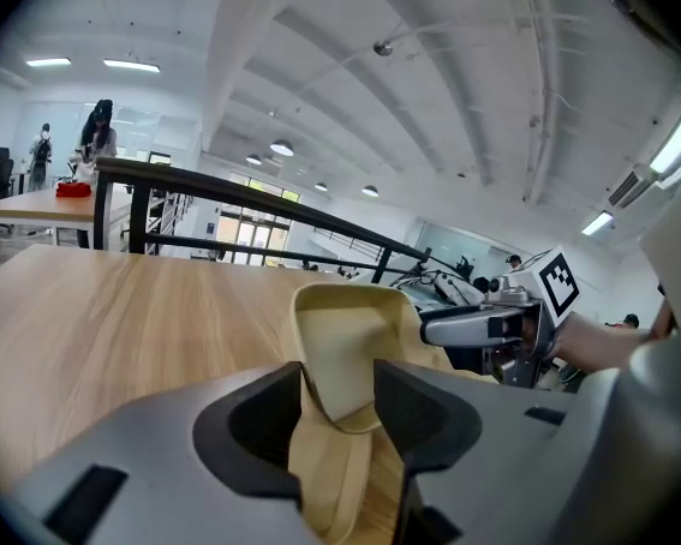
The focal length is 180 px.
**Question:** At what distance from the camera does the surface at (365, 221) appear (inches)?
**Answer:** approx. 273.0 inches

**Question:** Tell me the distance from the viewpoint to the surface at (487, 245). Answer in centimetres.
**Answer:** approx. 455.6 centimetres

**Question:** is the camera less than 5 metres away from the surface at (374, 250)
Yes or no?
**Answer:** no

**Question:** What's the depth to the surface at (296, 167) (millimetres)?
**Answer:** approx. 6440 millimetres

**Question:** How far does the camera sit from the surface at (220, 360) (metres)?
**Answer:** approx. 0.233 metres

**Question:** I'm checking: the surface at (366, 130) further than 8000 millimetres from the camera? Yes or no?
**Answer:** no

